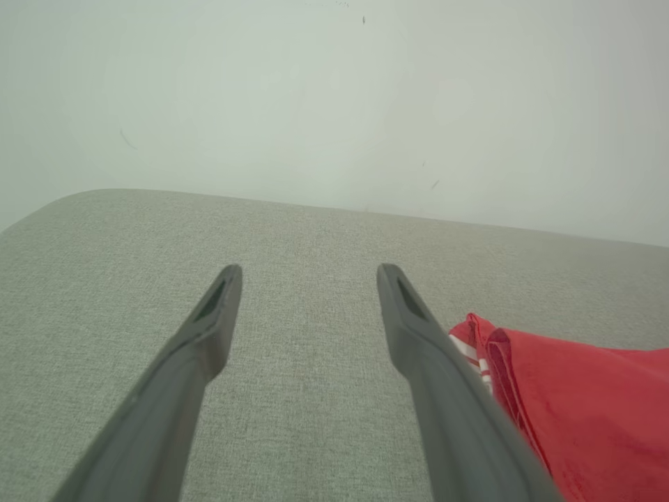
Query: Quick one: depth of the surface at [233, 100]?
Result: 55.9 centimeters.
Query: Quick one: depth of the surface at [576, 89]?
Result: 58.4 centimeters.
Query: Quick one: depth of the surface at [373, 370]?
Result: 24.1 centimeters.
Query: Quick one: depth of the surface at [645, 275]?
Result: 43.1 centimeters.
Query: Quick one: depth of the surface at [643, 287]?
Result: 40.0 centimeters.
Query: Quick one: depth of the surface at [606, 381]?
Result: 22.5 centimeters.
